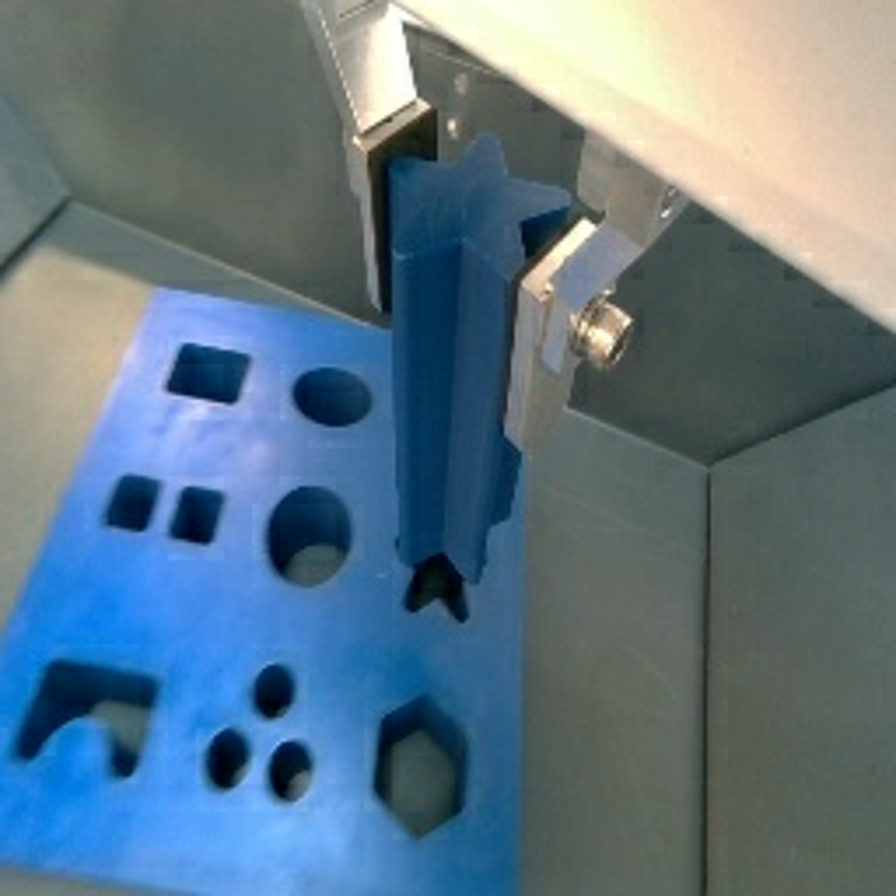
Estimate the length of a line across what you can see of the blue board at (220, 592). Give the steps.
Physical size ≈ 22.8 cm
Edge pixels: (31, 587), (521, 600)
Size in the image = √((521 − 31)² + (600 − 587)²) = 490 px
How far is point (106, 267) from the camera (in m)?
0.403
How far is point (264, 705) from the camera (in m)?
0.249
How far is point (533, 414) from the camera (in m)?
0.122
